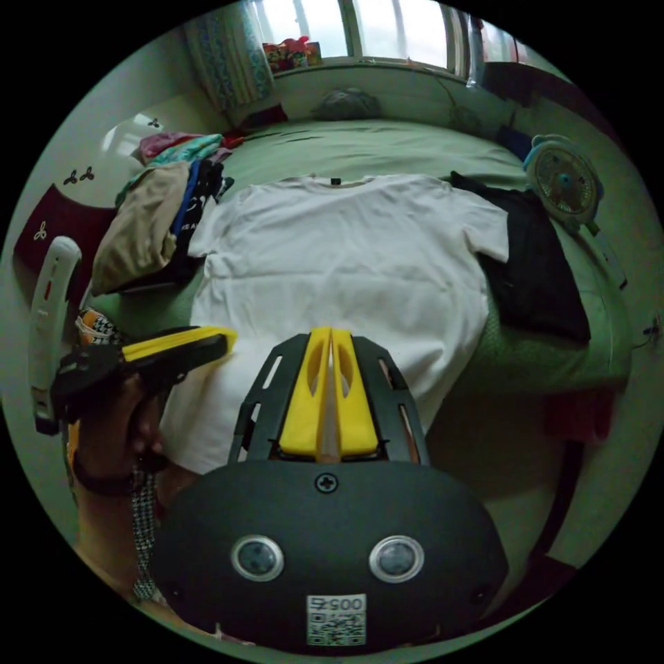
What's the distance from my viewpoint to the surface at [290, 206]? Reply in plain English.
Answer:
About 35.6 centimetres from the camera.
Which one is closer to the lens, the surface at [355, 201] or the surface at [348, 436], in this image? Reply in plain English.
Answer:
The surface at [348, 436] is closer to the camera.
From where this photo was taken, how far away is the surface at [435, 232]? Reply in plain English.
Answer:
The camera is 29.1 centimetres from the surface at [435, 232].
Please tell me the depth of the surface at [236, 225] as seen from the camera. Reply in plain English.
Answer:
35.9 centimetres or so.
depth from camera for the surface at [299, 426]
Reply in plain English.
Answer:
Somewhere near 6.6 centimetres.
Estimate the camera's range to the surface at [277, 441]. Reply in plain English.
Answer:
Looks like 6.2 centimetres.
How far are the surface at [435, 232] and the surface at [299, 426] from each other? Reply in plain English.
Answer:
Close to 37.1 centimetres.
